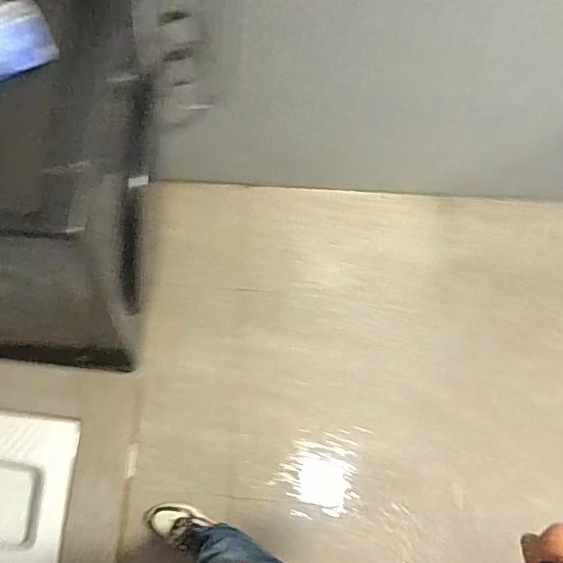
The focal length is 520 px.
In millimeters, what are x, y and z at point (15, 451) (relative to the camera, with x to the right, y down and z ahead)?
(-680, 436, 1169)

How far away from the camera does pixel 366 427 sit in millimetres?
1526

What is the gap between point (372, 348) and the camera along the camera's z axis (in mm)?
1622

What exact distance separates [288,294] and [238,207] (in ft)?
1.060

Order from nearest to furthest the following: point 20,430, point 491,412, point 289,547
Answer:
point 20,430, point 289,547, point 491,412

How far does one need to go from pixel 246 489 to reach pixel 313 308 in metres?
0.581

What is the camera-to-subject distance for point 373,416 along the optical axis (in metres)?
1.542

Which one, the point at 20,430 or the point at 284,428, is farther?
the point at 284,428

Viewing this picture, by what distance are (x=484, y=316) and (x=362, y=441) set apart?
50.4 cm

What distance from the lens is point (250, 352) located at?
154.8 centimetres

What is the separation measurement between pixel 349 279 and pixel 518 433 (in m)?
0.650

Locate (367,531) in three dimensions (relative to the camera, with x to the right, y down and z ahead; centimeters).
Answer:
(22.0, 66.5, 135.7)

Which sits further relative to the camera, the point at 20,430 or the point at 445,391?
the point at 445,391

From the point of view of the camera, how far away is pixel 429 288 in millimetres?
1686

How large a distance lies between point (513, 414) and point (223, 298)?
0.892m

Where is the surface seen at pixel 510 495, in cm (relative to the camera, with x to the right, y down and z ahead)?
(62.5, 61.9, 155.5)

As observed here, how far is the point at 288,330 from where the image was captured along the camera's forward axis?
1.603 metres

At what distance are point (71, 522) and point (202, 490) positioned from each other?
36.6 cm

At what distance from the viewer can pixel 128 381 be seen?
4.541 feet

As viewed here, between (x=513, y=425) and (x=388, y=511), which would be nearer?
(x=388, y=511)

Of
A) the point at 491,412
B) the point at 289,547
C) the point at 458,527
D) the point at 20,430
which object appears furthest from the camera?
the point at 491,412

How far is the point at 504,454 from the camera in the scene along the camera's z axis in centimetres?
159.9

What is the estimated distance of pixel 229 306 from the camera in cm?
157.9
